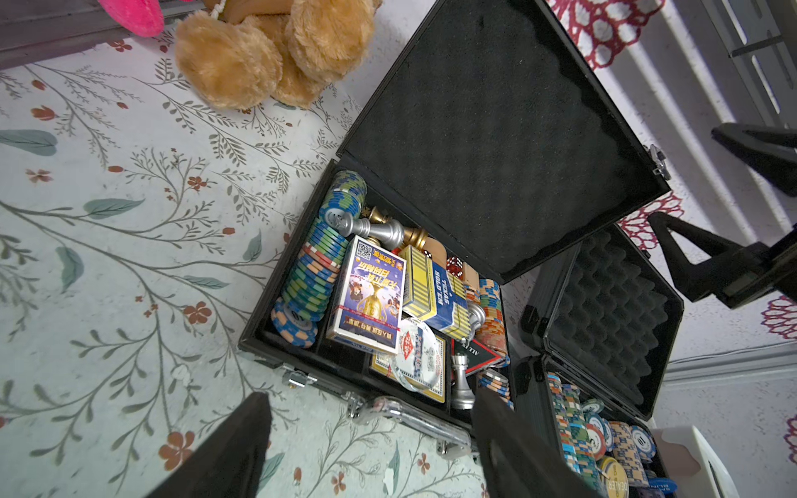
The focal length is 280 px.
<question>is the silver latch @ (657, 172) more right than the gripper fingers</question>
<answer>Yes</answer>
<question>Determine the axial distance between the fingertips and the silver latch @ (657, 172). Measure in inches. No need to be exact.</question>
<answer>9</answer>
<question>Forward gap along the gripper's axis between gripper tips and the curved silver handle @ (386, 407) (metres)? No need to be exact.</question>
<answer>0.06</answer>
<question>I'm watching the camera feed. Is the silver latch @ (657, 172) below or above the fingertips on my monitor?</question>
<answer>Above</answer>
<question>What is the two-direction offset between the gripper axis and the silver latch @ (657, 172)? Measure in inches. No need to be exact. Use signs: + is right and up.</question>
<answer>11, 1</answer>
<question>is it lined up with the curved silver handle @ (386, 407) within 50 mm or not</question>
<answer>No</answer>
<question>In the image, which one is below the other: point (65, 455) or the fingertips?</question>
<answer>Point (65, 455)</answer>
